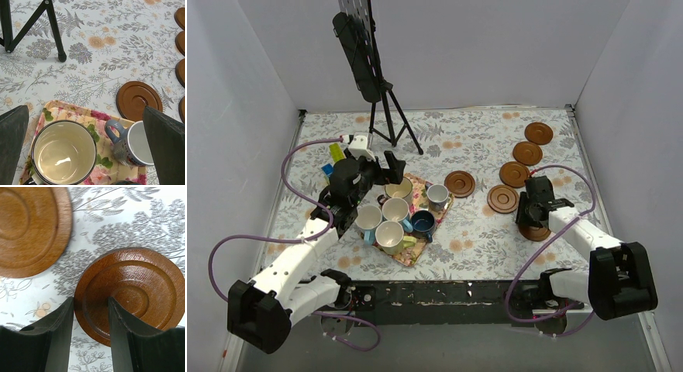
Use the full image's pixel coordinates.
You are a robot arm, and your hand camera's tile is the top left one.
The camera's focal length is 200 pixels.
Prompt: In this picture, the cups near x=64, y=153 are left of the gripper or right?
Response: left

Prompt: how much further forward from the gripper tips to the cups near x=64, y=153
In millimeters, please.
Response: 48

